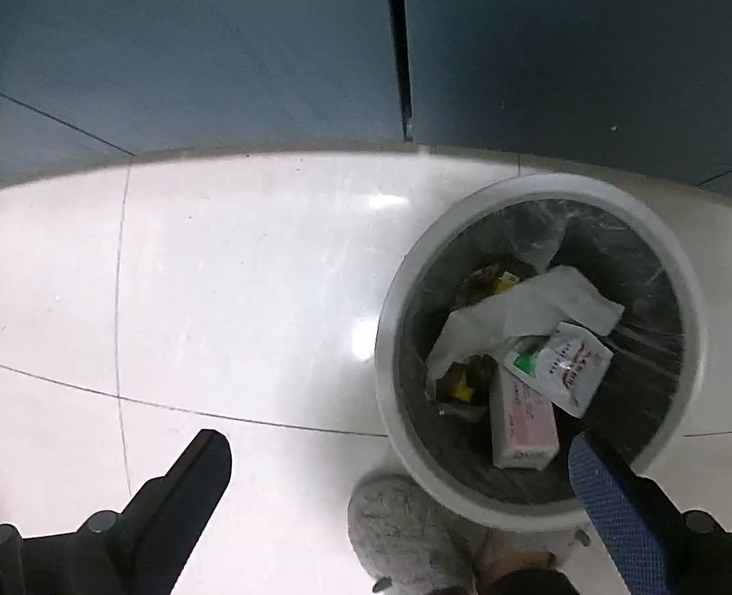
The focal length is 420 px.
Query: Can you see the crumpled white tissue?
Result: Yes.
Query: Where in the image can you see a grey fleecy slipper?
Result: x=401, y=538
Query: Of the waste bin at x=696, y=353 and the spot at x=504, y=388, which one is farther from the camera?
Result: The spot at x=504, y=388.
